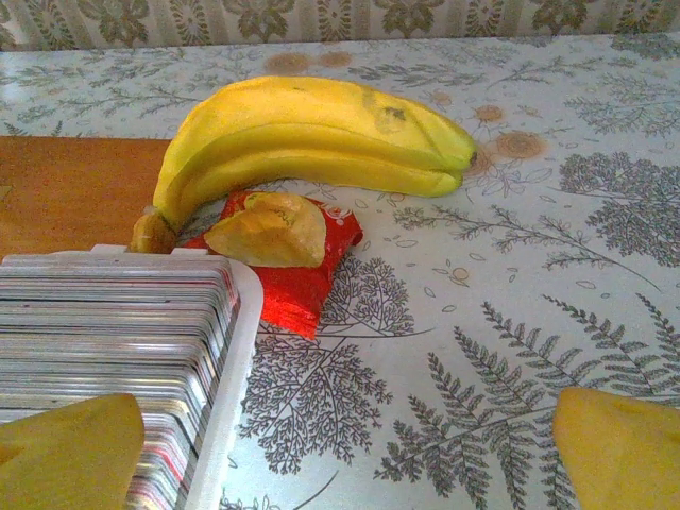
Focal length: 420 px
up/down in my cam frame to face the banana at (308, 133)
Should be up.
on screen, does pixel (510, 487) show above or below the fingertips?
In the photo, pixel (510, 487) is below the fingertips.
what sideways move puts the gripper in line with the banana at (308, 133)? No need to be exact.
It comes to 18 millimetres left.
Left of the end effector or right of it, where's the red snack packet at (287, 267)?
I'd say left.
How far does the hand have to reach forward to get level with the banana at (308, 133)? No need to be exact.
Around 151 millimetres forward.
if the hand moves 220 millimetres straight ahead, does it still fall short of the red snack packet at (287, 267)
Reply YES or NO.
NO
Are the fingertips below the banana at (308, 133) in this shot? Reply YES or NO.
YES.
